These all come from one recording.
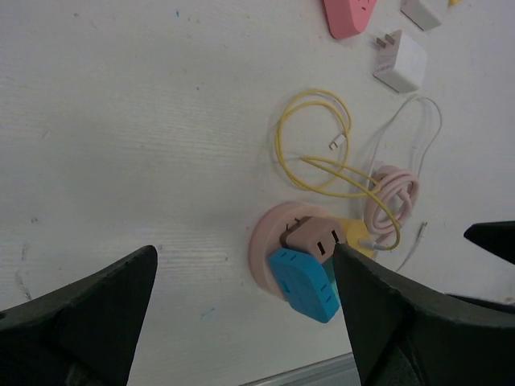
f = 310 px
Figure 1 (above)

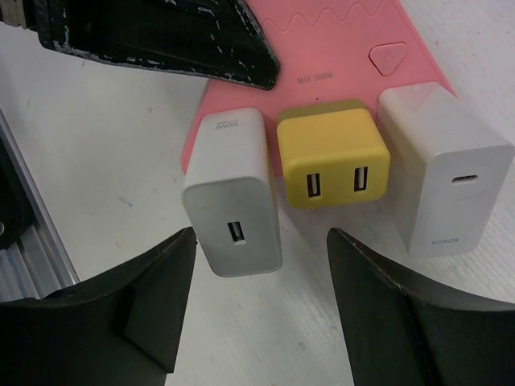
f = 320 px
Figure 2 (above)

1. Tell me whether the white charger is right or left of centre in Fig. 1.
right
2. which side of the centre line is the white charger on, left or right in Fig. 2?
right
